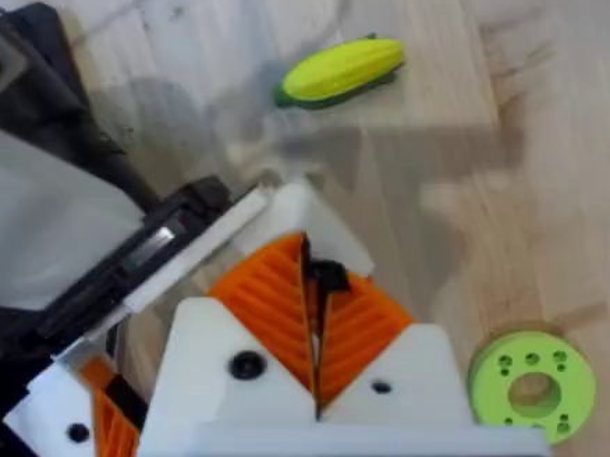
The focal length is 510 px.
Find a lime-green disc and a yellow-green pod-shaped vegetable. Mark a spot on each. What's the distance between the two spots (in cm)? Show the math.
Lime-green disc: at (528, 353), depth ~ 37.3 cm
Yellow-green pod-shaped vegetable: at (354, 67), depth ~ 33.9 cm
Gap across the image ~ 23.7 cm
Depth gap = 37.3 - 33.9 = 3.4 cm
Total distance = sqrt(gap across the image**2 + depth gap**2) = sqrt(23.7**2 + 3.4**2) = 23.9 cm
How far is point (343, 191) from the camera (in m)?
0.383
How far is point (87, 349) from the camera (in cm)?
23.2
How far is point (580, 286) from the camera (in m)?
0.379
